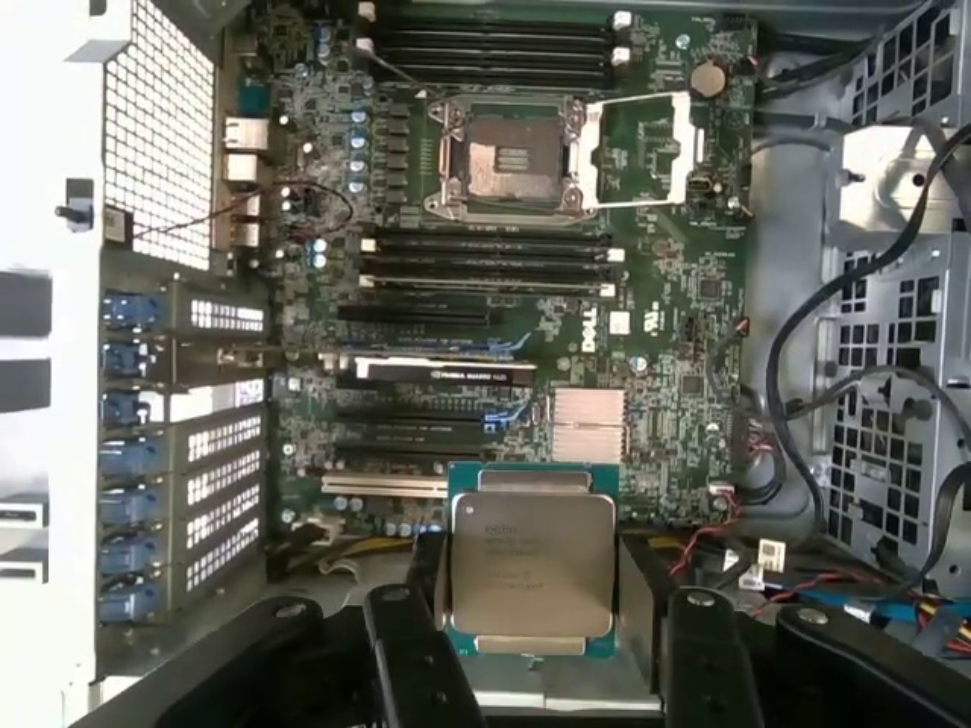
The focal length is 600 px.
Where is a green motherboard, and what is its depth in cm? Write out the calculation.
Pixel: (510, 226)
Edges: (270, 269), (743, 264)
Size in pixels = √((743 − 270)² + (269 − 264)²) = 473 px
True size ≈ 28.7 cm
Depth = focal length × true size / size in pixels = 600 × 28.7 / 473 = 36.4 cm
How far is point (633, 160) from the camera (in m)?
0.361
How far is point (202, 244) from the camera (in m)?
0.315
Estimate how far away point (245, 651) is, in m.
0.091
